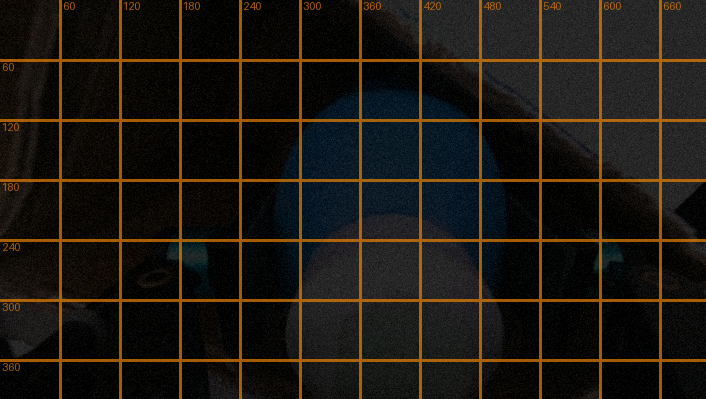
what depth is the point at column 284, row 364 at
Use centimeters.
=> 10.6 cm
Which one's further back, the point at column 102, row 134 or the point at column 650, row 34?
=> the point at column 650, row 34
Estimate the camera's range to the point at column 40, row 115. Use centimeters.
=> 7.2 cm
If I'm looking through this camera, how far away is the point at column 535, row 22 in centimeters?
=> 21.0 cm
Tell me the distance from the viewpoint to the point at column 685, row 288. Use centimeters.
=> 6.4 cm
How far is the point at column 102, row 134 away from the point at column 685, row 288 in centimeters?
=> 13.8 cm
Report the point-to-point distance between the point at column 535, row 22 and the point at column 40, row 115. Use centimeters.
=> 23.6 cm
